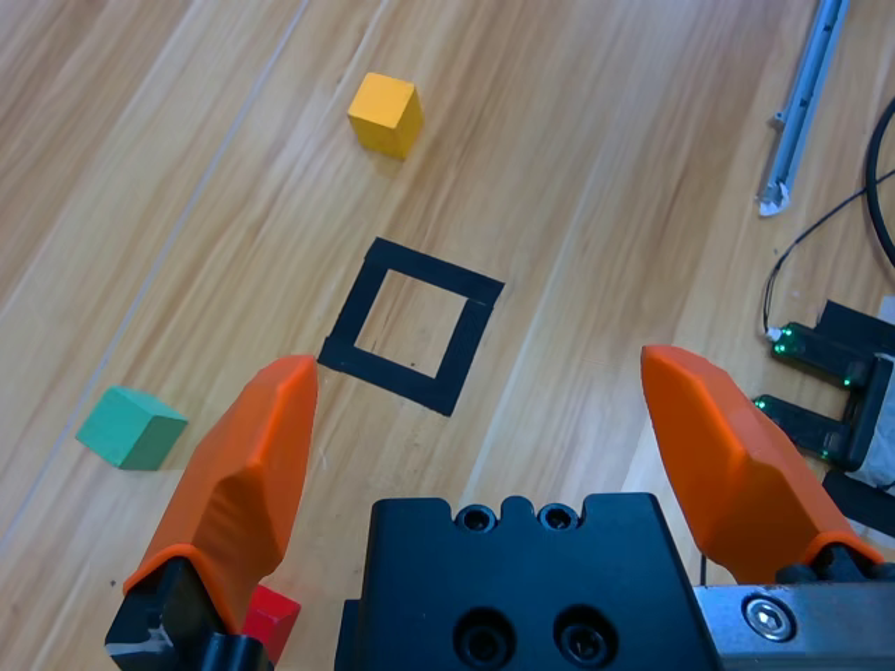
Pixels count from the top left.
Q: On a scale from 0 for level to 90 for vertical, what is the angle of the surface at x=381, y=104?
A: 1°.
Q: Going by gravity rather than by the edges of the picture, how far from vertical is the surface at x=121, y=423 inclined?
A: 89°.
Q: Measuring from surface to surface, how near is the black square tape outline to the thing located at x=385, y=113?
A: 0.063 m.
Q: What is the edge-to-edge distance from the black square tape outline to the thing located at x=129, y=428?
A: 0.098 m.
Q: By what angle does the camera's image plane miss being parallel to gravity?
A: 74°.
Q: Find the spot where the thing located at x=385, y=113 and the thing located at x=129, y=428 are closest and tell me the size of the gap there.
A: 0.233 m.
